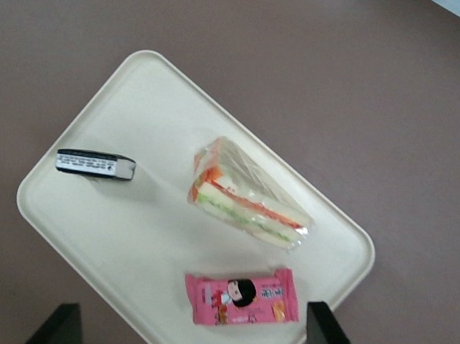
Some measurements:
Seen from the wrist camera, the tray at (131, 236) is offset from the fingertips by 10.1 centimetres to the left.
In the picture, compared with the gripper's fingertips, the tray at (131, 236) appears higher.
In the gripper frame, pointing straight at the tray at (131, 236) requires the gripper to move down.
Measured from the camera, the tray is 47.0 centimetres away.
